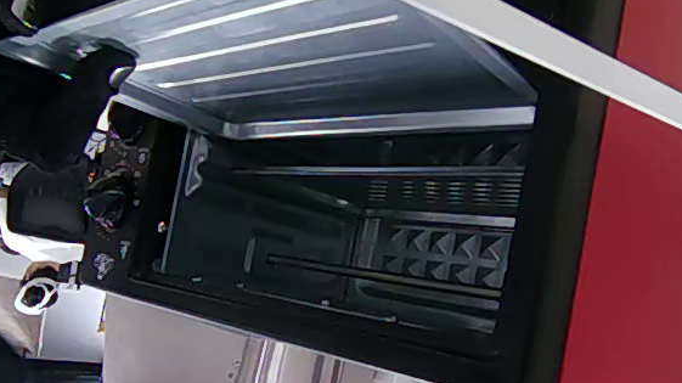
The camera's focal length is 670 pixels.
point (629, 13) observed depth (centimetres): 22.3
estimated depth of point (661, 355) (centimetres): 26.4
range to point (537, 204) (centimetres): 21.2
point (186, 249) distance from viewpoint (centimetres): 39.8
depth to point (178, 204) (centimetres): 39.6
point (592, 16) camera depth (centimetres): 21.9
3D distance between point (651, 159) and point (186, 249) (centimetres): 26.1
